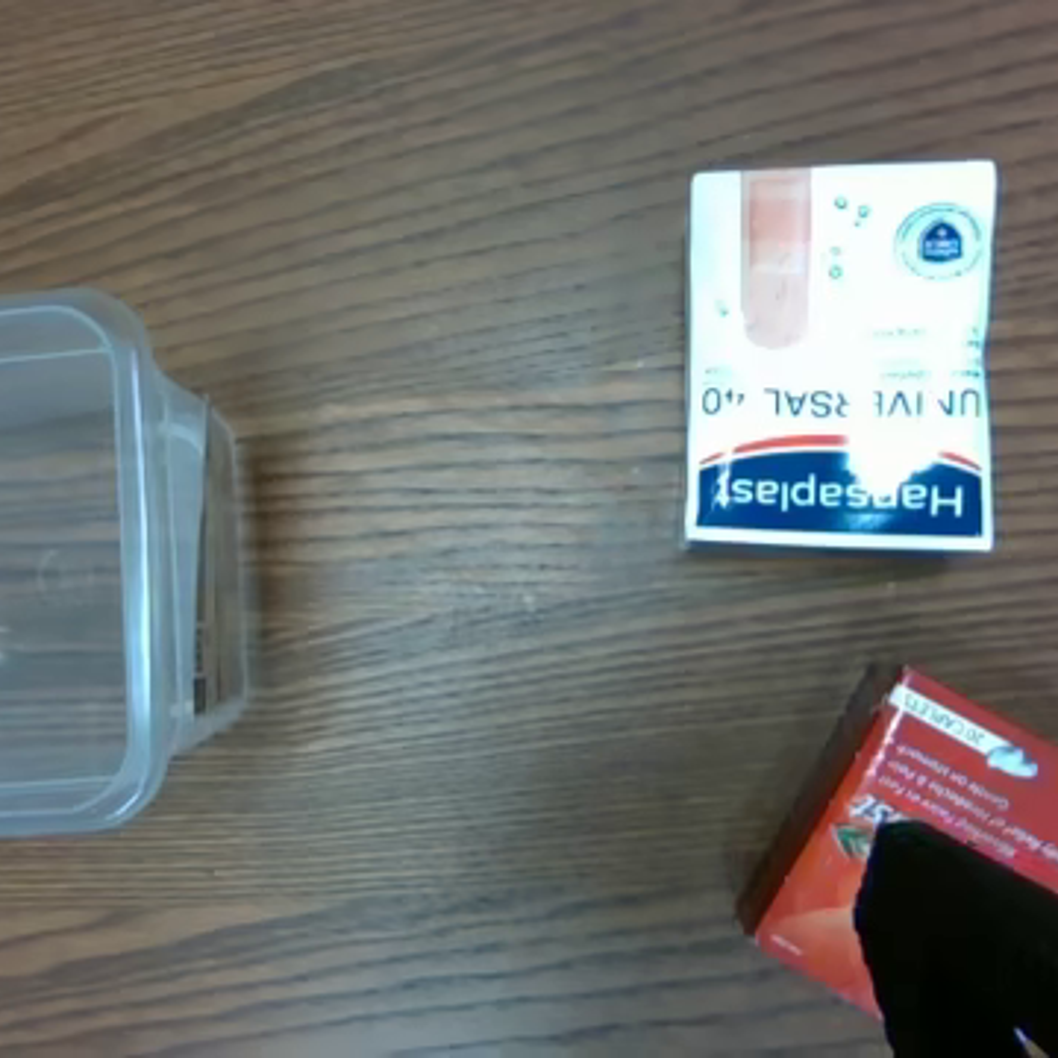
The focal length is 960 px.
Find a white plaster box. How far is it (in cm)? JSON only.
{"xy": [844, 354], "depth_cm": 26.0}
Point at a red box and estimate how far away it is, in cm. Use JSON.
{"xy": [991, 789], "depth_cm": 24.8}
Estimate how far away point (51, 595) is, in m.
0.340
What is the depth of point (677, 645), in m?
0.297
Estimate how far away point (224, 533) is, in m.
0.300
